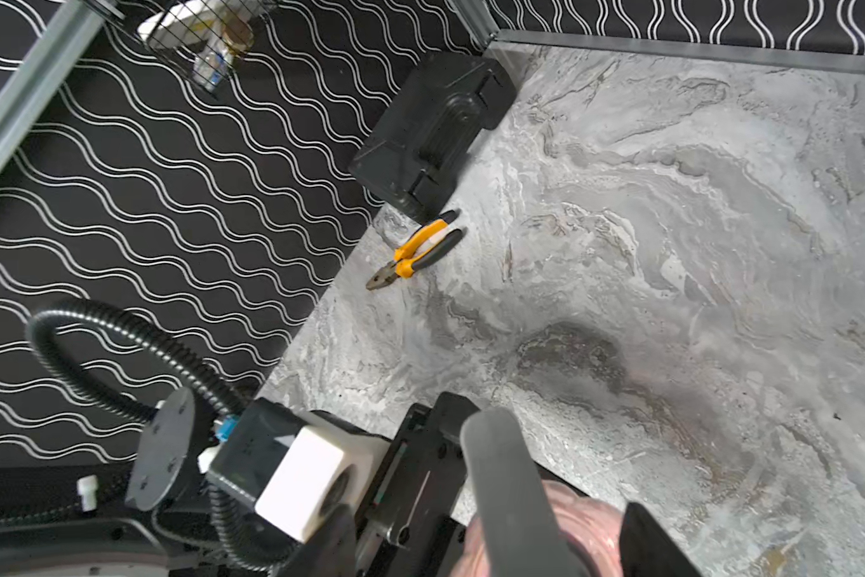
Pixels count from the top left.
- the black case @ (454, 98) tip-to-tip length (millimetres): 231
